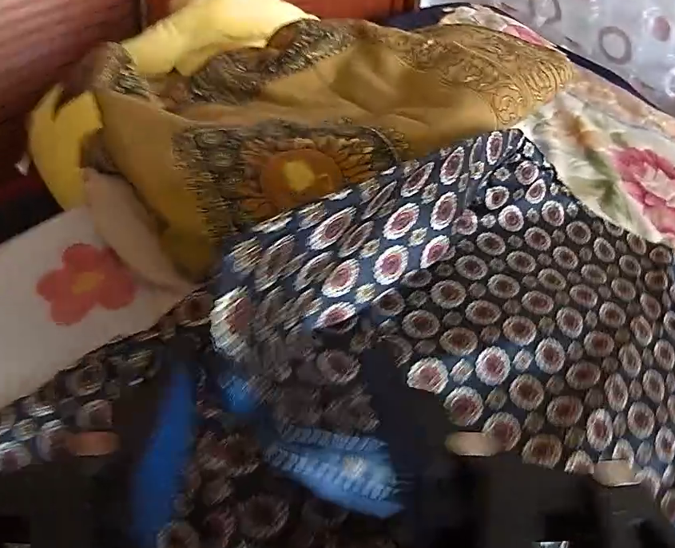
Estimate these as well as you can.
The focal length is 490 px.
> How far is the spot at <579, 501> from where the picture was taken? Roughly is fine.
7 centimetres.
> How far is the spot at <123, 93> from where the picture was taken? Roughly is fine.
29 centimetres.
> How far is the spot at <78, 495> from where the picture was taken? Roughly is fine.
6 centimetres.
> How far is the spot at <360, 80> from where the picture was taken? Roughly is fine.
32 centimetres.
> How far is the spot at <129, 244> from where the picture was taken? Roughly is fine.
26 centimetres.
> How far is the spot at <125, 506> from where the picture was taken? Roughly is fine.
7 centimetres.
